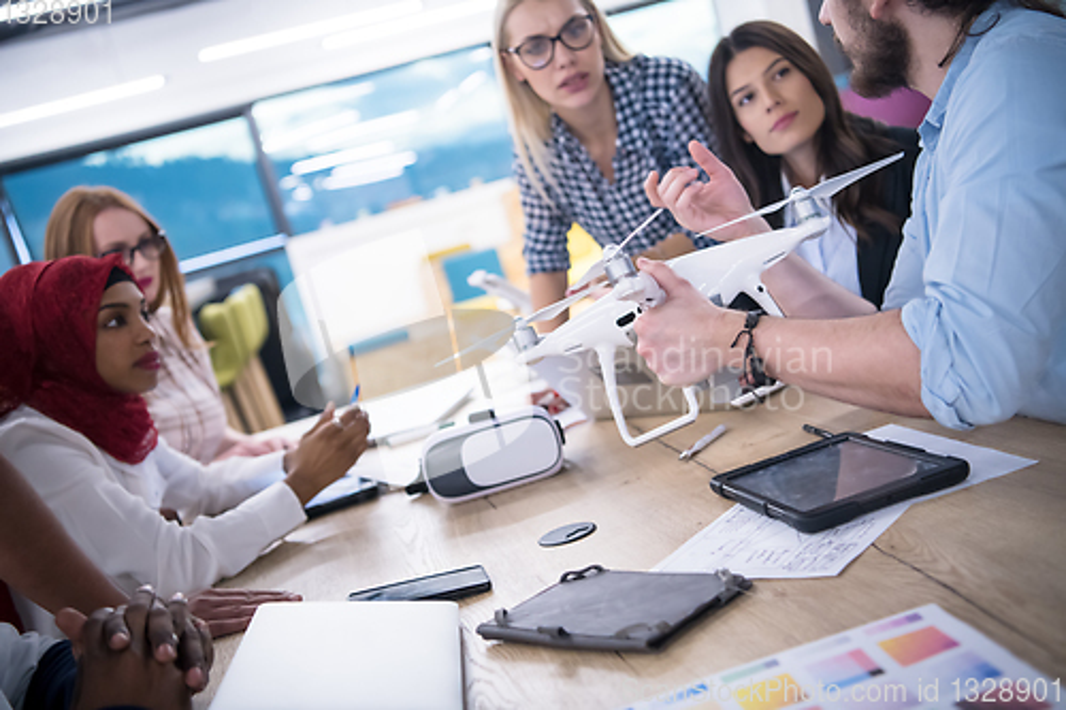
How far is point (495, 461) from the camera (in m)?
1.31
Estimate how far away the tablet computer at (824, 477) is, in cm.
88.1
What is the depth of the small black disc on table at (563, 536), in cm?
103.1
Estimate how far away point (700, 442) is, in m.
1.22
